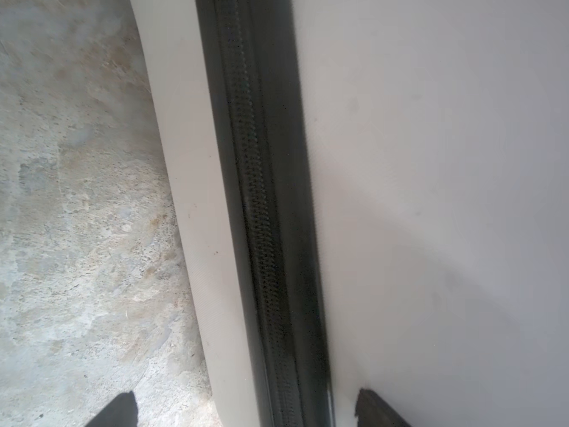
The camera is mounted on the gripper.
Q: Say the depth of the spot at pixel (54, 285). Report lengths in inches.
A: 6 in
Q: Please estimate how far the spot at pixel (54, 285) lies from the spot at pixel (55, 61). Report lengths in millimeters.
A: 118 mm
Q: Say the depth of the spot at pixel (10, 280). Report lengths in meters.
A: 0.13 m
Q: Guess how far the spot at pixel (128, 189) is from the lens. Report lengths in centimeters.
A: 18 cm
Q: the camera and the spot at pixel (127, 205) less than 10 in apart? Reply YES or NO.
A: YES
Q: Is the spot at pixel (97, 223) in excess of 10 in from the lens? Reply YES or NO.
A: NO
